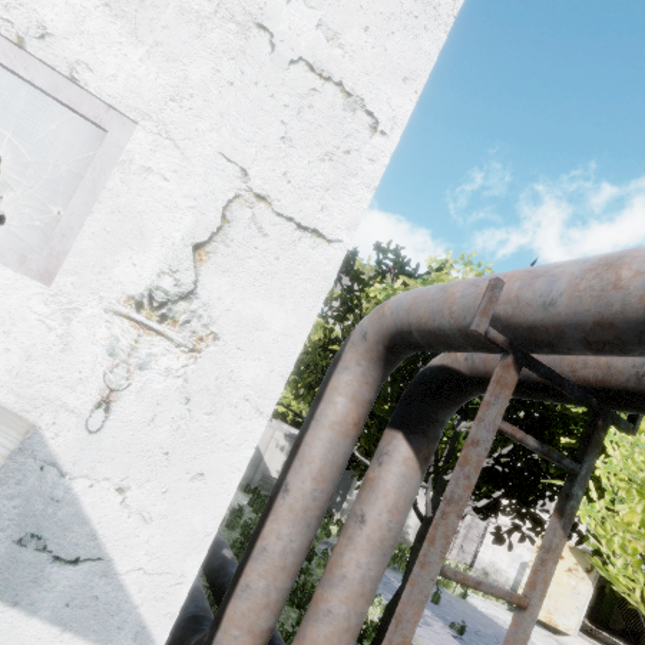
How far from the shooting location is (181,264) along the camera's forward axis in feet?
11.3

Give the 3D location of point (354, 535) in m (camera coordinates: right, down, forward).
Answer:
(0.33, 2.24, 4.61)

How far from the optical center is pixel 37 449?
9.66 ft

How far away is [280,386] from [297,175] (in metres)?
1.72

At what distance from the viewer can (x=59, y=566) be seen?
2948 millimetres

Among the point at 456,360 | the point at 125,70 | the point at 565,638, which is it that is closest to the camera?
the point at 125,70

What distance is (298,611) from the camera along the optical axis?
9763mm

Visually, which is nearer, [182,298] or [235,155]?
[182,298]

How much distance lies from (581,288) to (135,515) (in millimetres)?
3260

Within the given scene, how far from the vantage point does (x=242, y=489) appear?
67.7ft

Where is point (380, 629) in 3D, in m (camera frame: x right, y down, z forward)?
(1.20, 6.40, 8.97)

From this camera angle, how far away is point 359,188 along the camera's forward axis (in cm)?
411

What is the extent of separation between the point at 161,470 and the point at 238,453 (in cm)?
61

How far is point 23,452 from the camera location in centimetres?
291

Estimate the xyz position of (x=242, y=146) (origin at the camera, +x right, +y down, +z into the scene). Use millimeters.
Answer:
(-629, -1334, 3687)

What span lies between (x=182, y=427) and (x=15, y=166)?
42.7 feet

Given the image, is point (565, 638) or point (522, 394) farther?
point (565, 638)

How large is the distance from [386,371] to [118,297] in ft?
8.54

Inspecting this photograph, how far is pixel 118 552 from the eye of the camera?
10.2 ft

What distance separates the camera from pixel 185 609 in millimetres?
4996

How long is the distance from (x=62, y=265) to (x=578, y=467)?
392 centimetres

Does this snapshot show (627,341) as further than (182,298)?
No

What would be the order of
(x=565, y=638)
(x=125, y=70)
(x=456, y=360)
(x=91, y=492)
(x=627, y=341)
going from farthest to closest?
(x=565, y=638) → (x=456, y=360) → (x=125, y=70) → (x=91, y=492) → (x=627, y=341)
